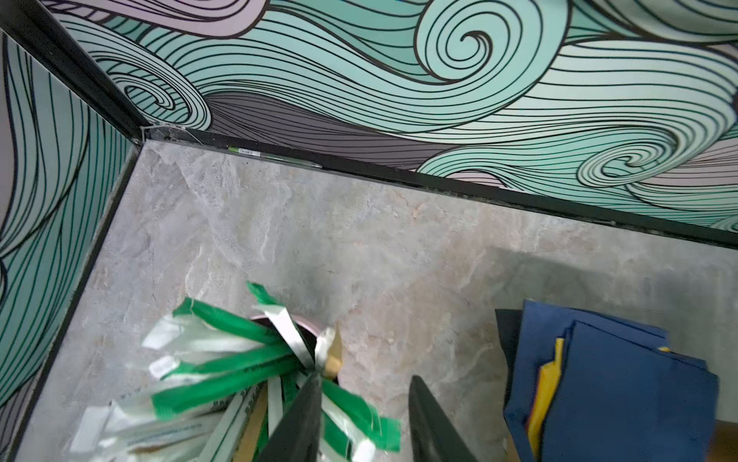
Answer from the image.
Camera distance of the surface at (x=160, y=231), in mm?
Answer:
348 millimeters from the camera.
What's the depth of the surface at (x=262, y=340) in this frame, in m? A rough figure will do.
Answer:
About 0.19 meters from the camera.
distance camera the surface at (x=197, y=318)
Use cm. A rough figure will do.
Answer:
14 centimeters from the camera.
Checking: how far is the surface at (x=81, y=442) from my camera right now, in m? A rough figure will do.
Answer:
Roughly 0.11 meters from the viewpoint.
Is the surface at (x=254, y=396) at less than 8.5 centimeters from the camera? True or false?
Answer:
False.
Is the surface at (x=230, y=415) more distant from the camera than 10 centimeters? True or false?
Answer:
True.
